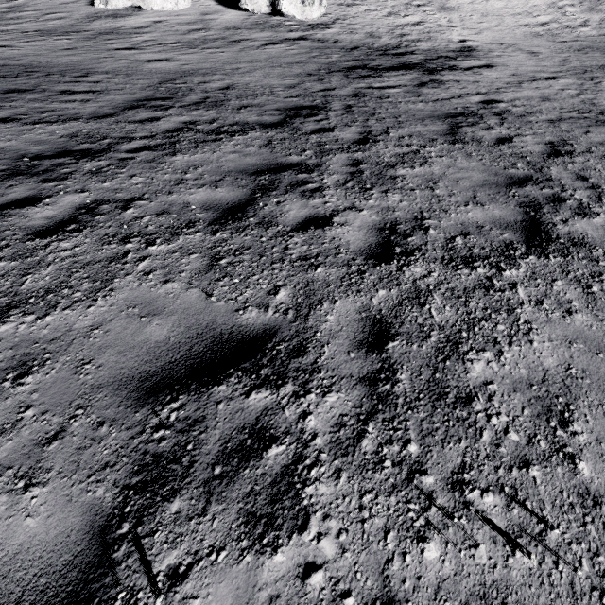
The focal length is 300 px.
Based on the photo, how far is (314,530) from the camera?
1.74 m

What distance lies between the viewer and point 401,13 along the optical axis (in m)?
22.7

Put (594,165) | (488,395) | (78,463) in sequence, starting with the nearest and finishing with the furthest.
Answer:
(78,463), (488,395), (594,165)

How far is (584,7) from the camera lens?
2536 centimetres

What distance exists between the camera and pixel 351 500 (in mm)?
1842

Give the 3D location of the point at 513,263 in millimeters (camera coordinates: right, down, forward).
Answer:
(2509, -466, 3592)

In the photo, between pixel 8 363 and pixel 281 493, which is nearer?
pixel 281 493

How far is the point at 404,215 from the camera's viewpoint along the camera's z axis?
433 cm

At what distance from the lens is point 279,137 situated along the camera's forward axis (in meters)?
6.59

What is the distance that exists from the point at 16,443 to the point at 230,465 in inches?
56.7

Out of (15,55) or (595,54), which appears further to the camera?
(595,54)

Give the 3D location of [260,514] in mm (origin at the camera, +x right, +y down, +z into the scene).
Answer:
(-248, 1250, 1782)

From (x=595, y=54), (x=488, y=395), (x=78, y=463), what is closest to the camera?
(x=78, y=463)

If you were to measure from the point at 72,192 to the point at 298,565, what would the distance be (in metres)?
5.40

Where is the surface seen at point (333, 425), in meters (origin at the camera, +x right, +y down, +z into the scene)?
(0.22, 0.88, 2.15)

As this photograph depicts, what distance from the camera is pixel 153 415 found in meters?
2.17

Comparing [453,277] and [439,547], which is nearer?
[439,547]

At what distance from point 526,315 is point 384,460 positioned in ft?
7.05

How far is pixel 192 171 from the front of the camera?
17.0 ft

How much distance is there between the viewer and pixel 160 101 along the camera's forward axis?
8312 millimetres

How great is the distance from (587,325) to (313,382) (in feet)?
9.03

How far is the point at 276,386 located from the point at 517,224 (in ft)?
13.5

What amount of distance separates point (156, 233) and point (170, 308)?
56.3 inches
